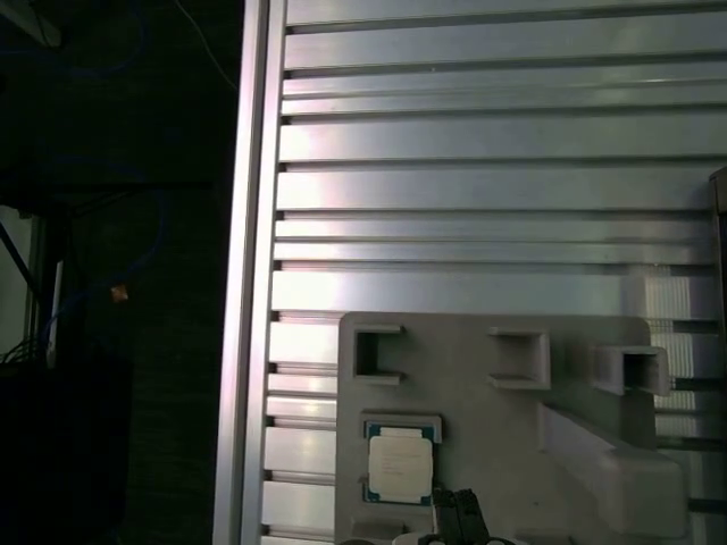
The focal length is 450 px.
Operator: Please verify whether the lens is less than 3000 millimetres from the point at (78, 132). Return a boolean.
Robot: True
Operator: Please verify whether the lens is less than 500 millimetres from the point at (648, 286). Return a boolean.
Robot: True
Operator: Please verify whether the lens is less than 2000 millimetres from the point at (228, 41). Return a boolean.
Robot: True
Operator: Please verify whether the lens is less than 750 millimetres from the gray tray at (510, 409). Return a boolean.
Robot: True
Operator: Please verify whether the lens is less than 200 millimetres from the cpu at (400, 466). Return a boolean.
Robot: False
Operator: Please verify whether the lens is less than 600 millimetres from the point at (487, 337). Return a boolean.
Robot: True
